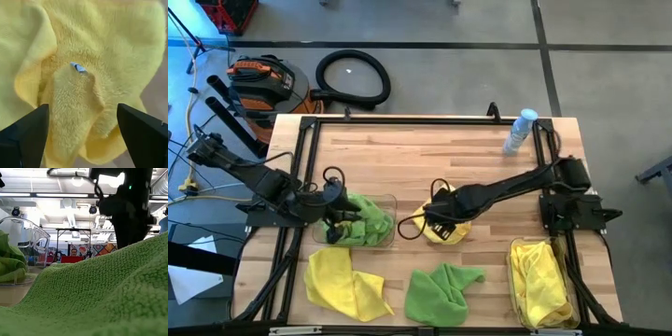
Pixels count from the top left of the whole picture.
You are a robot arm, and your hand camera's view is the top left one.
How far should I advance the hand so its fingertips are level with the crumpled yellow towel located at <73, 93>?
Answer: 35 mm in the pointing direction.
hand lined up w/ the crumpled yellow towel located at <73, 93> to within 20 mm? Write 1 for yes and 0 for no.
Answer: 1
